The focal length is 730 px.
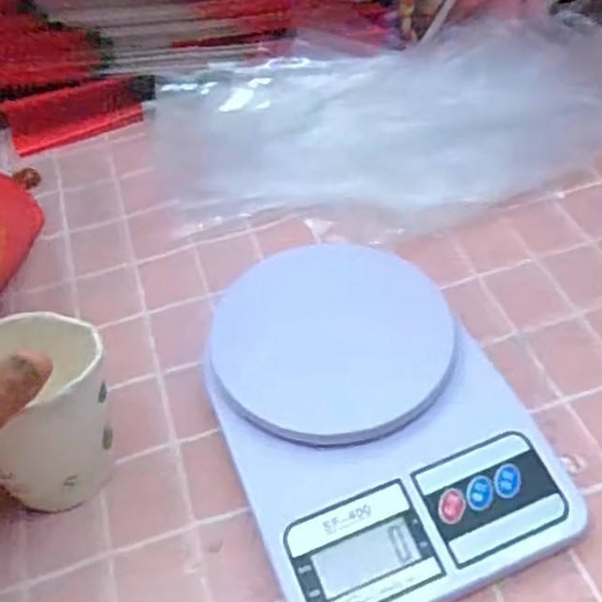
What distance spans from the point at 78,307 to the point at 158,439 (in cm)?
12.2

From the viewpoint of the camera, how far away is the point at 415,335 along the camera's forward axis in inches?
15.11

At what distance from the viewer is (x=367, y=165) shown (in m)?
0.512

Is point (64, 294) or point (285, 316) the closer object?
point (285, 316)

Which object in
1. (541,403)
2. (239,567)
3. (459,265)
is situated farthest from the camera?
(459,265)

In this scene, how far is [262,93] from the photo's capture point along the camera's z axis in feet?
1.859

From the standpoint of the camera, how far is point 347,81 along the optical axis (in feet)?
1.830

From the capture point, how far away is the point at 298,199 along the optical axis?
1.661 ft

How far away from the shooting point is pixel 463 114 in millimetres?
525

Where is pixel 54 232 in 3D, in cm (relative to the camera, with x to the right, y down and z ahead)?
(-17.2, -4.8, 51.1)

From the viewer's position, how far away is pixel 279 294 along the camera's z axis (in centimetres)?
40.7

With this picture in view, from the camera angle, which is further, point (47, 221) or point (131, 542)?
point (47, 221)

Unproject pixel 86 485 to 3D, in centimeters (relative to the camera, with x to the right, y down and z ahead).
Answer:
(-10.3, 8.8, 35.6)

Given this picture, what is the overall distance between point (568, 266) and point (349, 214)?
0.144 m

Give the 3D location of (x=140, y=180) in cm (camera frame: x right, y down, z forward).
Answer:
(-11.9, -9.0, 54.2)

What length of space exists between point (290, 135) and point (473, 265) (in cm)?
17.4

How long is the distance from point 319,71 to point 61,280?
0.256 m

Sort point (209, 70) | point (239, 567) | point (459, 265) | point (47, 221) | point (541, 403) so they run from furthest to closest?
point (209, 70) > point (47, 221) > point (459, 265) > point (541, 403) > point (239, 567)

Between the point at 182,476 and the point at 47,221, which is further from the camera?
the point at 47,221

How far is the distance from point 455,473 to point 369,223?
0.197 metres

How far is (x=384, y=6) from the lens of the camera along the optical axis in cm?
60.7

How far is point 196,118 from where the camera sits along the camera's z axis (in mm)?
565

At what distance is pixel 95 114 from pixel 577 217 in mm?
372
